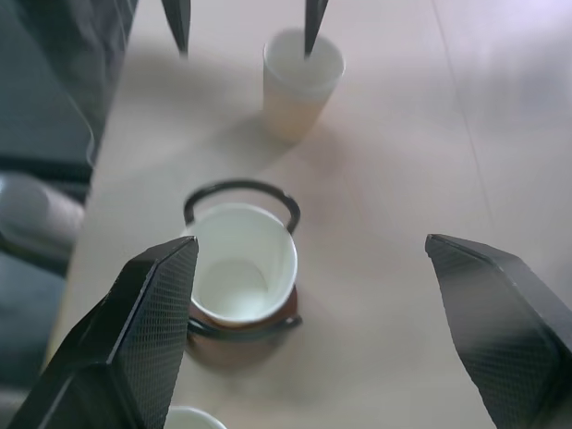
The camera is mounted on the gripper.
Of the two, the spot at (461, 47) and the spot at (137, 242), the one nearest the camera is the spot at (137, 242).
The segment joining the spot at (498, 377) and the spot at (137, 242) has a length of 287 mm.
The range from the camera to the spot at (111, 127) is 348 mm.
